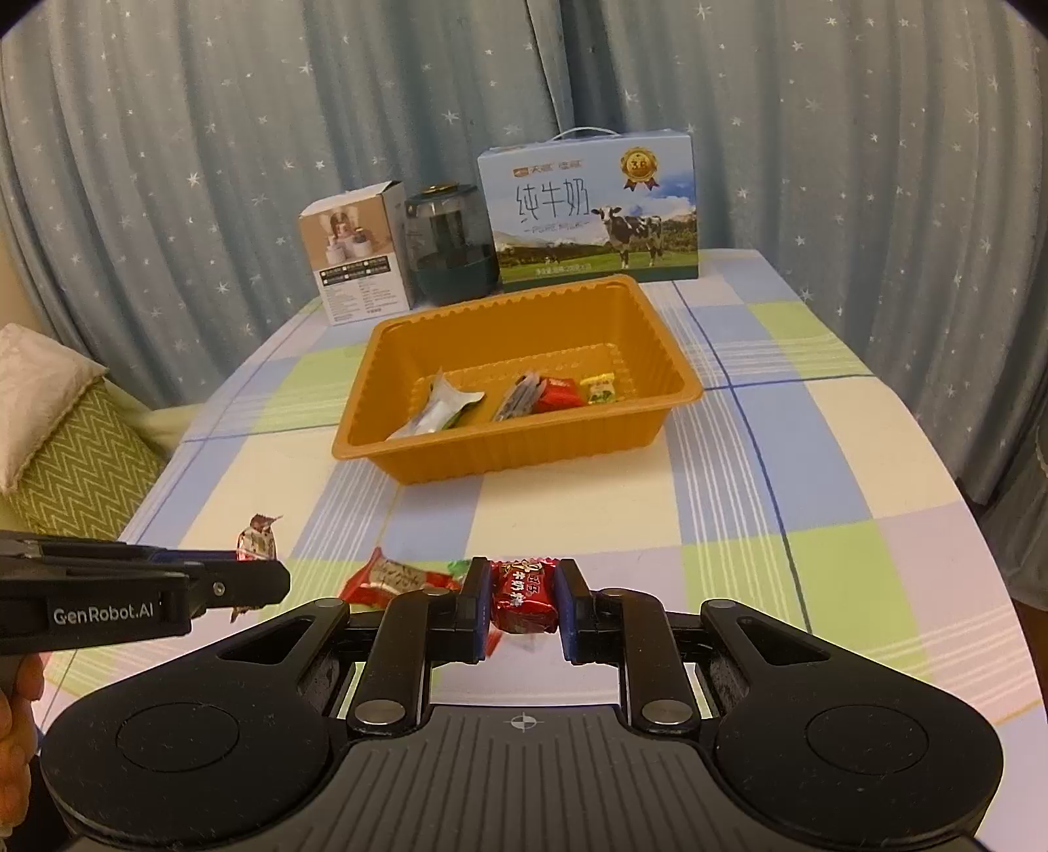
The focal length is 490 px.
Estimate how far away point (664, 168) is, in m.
0.52
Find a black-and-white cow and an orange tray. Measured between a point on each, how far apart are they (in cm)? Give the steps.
Black-and-white cow: pixel (623, 229), depth: about 58.2 cm
Orange tray: pixel (580, 329), depth: about 48.9 cm
Offset in the image plane: about 18.0 cm
Depth offset = 58.2 - 48.9 = 9.3 cm
Total distance = sqrt(offset in the image plane^2 + depth offset^2) = sqrt(18.0^2 + 9.3^2) = 20.3 cm
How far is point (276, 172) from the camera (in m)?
0.73
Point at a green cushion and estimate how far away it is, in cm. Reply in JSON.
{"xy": [103, 471], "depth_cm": 82.5}
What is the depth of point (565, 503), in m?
0.35
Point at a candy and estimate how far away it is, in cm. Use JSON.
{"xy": [522, 599], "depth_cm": 12.2}
